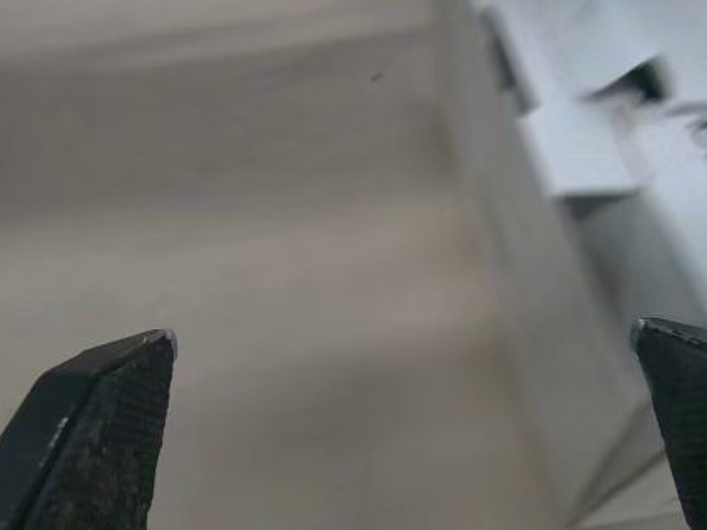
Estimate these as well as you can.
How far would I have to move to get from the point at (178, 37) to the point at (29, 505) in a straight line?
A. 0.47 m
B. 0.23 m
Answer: B
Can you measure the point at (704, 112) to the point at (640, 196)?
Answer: 0.02 m.
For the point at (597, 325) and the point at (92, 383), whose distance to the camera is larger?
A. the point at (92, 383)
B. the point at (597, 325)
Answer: B
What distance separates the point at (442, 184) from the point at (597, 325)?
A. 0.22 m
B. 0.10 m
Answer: B
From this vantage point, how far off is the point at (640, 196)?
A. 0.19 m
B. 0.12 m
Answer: B
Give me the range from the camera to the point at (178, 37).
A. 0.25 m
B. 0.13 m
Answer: A
